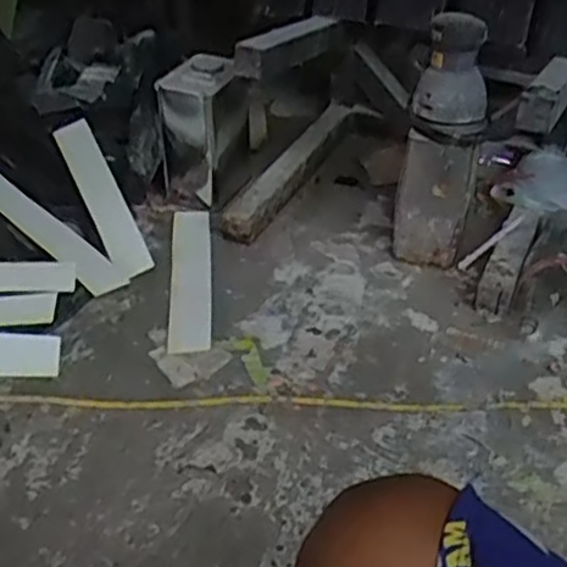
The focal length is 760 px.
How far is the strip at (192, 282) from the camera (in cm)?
124.6
